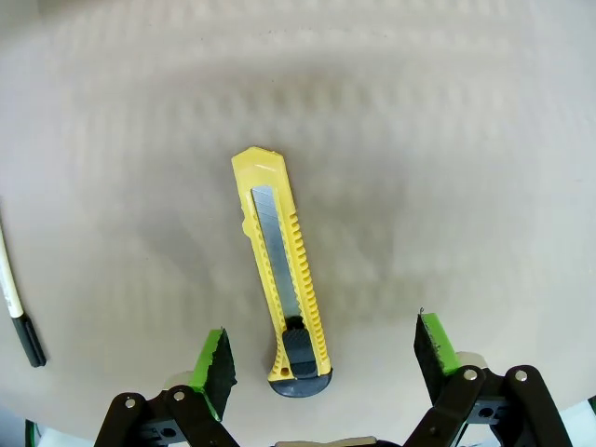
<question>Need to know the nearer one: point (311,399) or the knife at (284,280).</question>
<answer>That would be the knife at (284,280).</answer>
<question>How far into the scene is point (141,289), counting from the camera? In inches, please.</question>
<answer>7.0in from the camera.</answer>
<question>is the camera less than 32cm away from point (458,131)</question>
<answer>yes</answer>
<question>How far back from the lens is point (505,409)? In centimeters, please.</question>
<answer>Estimated at 8.7cm.</answer>
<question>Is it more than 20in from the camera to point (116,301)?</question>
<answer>no</answer>
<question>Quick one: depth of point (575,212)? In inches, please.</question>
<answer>Around 6.3in.</answer>
